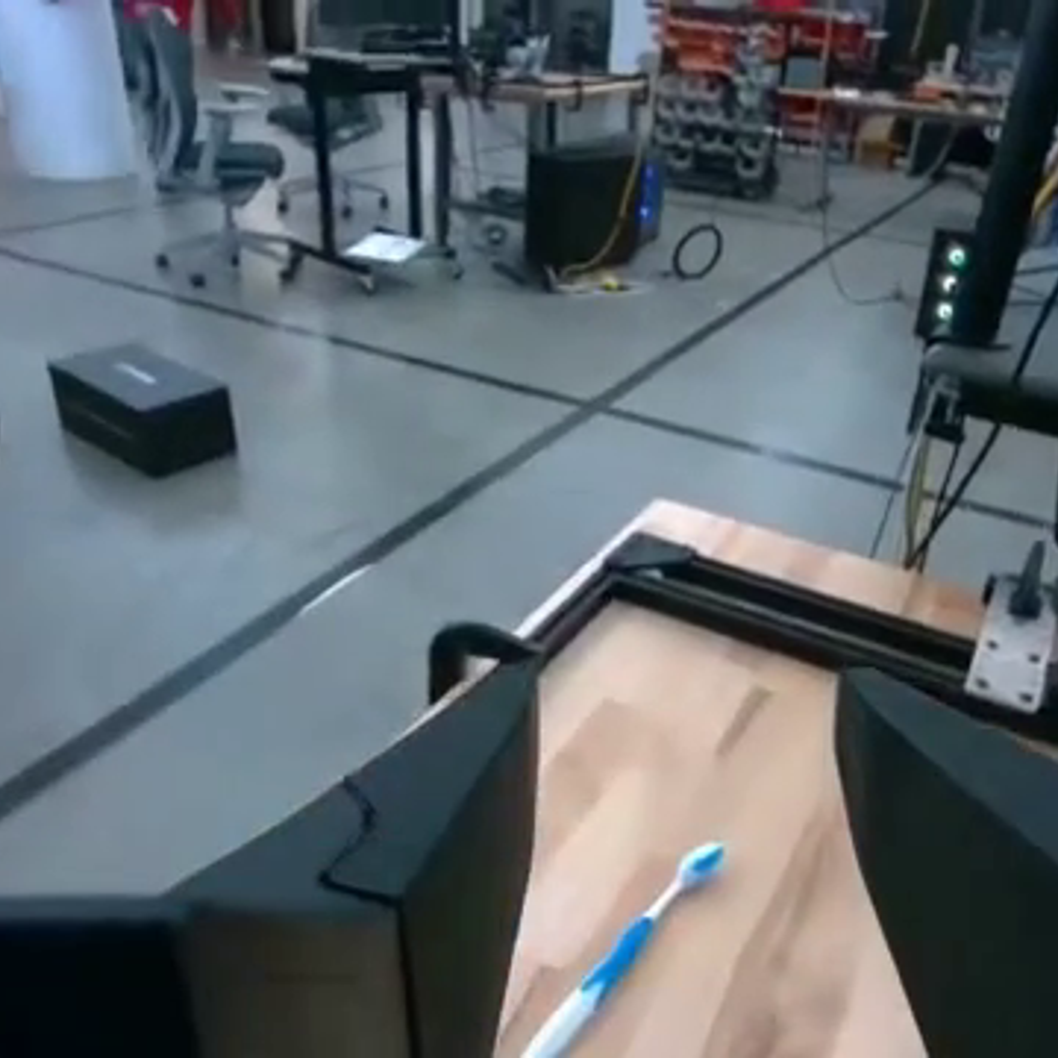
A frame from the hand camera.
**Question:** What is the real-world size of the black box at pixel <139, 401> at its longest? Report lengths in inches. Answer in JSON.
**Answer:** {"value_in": 24.5}

